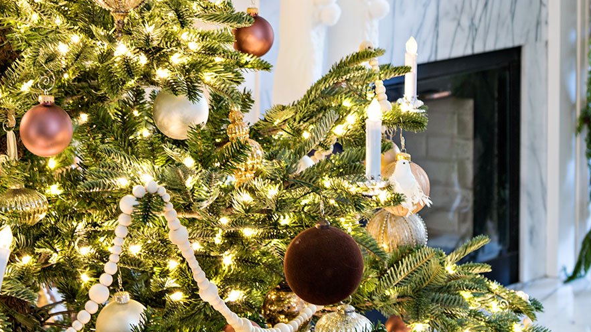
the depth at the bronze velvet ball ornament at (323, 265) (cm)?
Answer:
In this image, the depth of the bronze velvet ball ornament at (323, 265) is roughly 168 cm.
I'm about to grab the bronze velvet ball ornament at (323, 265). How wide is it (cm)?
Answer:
Side to side, the width of the bronze velvet ball ornament at (323, 265) is about 8 cm.
